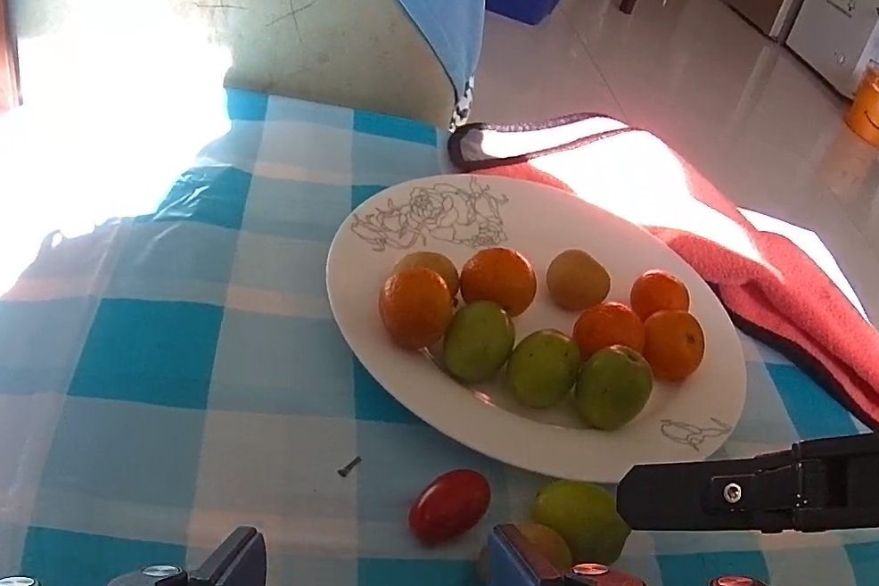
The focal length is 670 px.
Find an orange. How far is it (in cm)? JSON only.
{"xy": [499, 274], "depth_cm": 28.3}
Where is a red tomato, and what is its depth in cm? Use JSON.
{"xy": [455, 503], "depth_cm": 21.9}
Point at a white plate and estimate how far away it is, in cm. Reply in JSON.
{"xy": [455, 217], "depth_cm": 34.8}
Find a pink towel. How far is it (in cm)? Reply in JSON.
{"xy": [776, 293], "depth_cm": 32.0}
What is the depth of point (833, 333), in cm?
30.7
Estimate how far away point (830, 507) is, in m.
0.114
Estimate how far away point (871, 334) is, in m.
0.312
